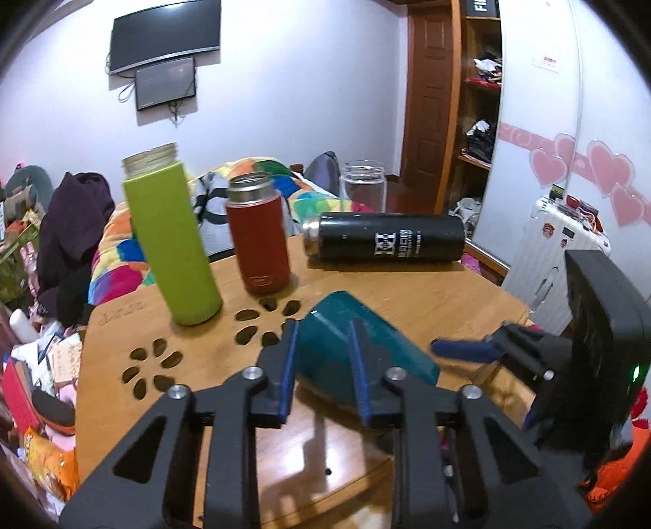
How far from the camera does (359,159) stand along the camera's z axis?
2.211 meters

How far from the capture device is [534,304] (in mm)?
747

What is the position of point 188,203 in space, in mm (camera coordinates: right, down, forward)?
(-126, -55, 199)

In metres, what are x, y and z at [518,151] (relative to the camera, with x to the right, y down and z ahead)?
(1.016, -0.587, 0.933)

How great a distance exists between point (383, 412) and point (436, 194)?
248.2 cm

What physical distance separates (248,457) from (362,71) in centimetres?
241.3

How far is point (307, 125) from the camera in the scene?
1754 millimetres

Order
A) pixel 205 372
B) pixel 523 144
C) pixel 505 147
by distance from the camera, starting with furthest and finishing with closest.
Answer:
pixel 505 147
pixel 523 144
pixel 205 372

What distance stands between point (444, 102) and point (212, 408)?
96.01 inches

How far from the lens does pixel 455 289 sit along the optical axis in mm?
278

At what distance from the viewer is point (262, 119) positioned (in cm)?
154.1

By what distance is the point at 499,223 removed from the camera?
1203mm

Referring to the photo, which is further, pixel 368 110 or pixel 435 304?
pixel 368 110

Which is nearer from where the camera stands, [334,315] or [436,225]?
[334,315]

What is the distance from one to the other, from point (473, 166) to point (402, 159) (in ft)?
3.481

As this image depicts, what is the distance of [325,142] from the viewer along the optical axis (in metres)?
1.923

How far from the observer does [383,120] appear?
2104 mm

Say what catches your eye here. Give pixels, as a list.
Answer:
- cup (394, 349)
